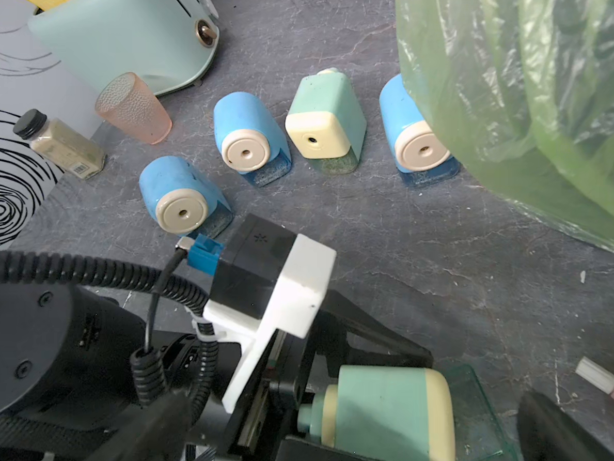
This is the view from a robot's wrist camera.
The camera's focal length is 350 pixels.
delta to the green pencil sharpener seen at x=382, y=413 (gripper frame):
Right by 0.014m, down by 0.073m, forward by 0.051m.
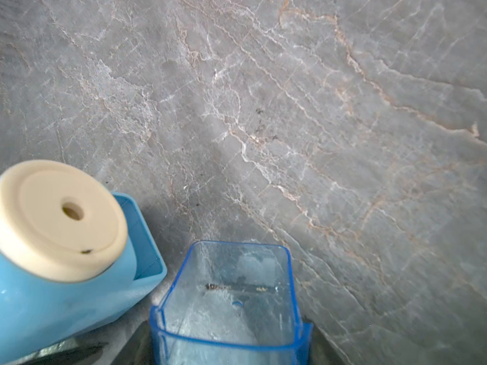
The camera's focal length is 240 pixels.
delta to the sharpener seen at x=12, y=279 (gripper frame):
Left by 0.064m, up by 0.035m, back by 0.010m.
